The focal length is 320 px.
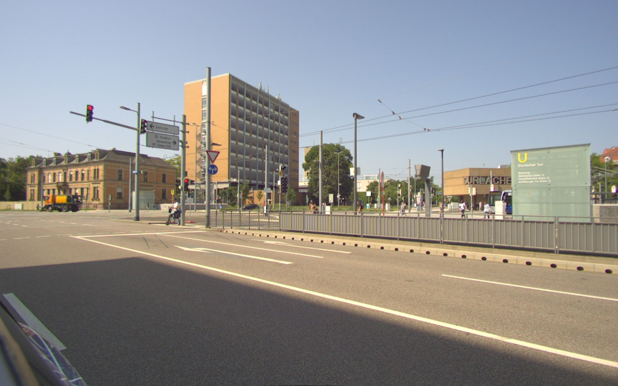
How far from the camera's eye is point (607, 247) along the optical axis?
25.0ft

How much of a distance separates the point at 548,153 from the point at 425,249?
1247cm

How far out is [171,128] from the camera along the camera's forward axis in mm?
19938

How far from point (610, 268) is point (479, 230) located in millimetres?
2871

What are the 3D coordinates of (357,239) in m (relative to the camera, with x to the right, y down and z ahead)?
(1.95, 1.70, 11.82)

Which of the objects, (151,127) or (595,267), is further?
(151,127)

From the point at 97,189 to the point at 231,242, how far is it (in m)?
77.0

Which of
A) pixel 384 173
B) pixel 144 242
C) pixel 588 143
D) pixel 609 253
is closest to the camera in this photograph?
pixel 609 253

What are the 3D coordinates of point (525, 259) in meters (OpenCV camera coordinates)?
(5.63, 1.66, 8.17)

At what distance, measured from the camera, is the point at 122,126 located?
1798cm

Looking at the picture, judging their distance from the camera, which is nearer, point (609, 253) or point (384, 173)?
point (609, 253)

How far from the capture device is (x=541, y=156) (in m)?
17.3

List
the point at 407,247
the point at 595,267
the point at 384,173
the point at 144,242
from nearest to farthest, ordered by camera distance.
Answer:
the point at 595,267 → the point at 407,247 → the point at 144,242 → the point at 384,173

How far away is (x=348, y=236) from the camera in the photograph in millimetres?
12286

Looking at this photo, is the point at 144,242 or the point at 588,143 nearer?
the point at 144,242

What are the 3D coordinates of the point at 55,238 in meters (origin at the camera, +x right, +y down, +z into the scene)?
(-9.46, 1.74, 12.19)

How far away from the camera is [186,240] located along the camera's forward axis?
12361 millimetres

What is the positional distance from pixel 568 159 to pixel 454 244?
1182 centimetres

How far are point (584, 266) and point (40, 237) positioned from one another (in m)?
17.8

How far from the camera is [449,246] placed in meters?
9.75

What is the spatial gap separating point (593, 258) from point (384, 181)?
15.4 m

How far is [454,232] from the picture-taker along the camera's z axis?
9828mm

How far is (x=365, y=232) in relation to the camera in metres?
11.8
